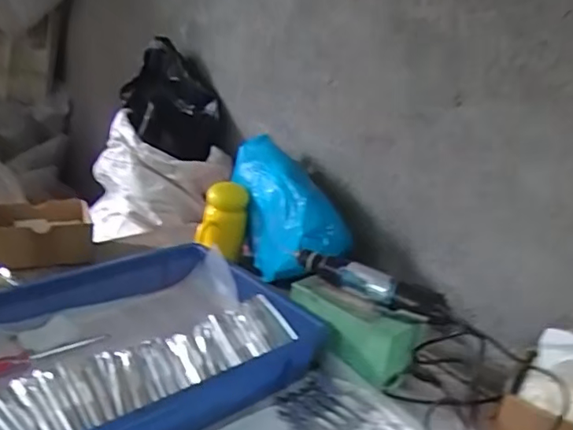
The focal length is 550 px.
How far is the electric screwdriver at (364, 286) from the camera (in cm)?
68.1
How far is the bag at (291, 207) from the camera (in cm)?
92.1
